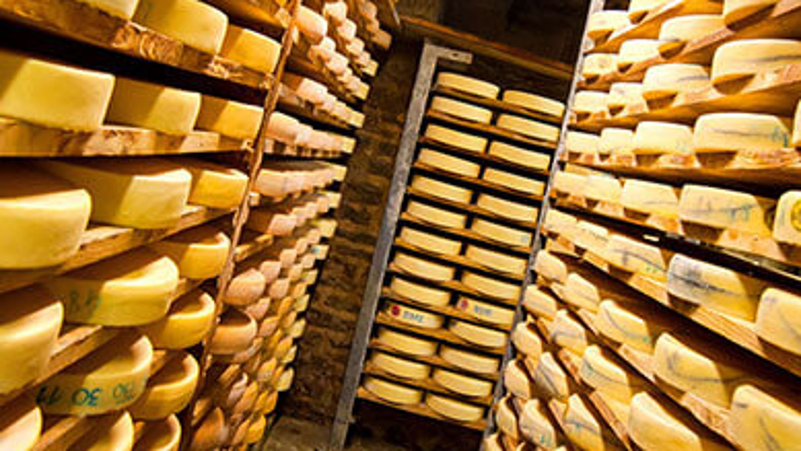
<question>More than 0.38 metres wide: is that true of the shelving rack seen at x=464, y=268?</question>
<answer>Yes.</answer>
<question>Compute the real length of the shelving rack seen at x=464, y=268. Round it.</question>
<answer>About 2.2 metres, I think.</answer>
